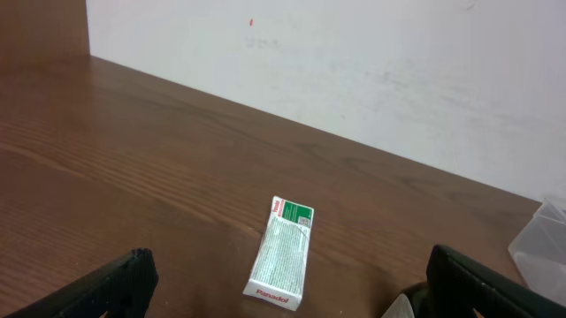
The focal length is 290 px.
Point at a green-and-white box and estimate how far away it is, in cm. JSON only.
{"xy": [276, 283], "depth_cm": 25.2}
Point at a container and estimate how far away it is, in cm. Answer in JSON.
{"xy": [537, 247], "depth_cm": 38.1}
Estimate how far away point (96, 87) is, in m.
0.524
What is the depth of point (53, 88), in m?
0.481
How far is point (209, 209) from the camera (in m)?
0.343
